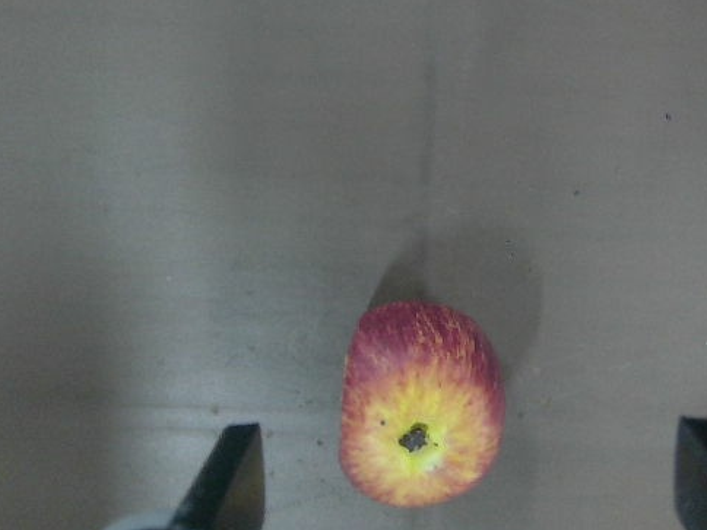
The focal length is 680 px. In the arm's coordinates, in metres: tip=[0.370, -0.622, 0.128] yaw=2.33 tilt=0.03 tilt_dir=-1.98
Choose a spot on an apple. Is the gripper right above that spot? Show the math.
Apple: pixel (422, 405)
Where the gripper would land: (453, 347)
Error right in the image ≈ -0.011 m
Error up in the image ≈ -0.017 m
Image right, in the arm's axes = (cos(yaw), sin(yaw)) = (cos(2.33), sin(2.33)) = (-0.688, 0.725)
Image up, in the arm's axes = (-sin(yaw), cos(yaw)) = (-0.725, -0.688)
Move = error right × image right + error up × image up = -0.011 × (-0.688, 0.725) + (-0.017) × (-0.725, -0.688) = (0.020, 0.004) m
Goal = tip + move = (0.370, -0.622) + (0.020, 0.004) = (0.390, -0.618) m
Length of the move = √(0.020² + 0.004²) = 0.02040 m
Lined up (within 0.02 m)? 0.02040 ≥ 0.02, so no
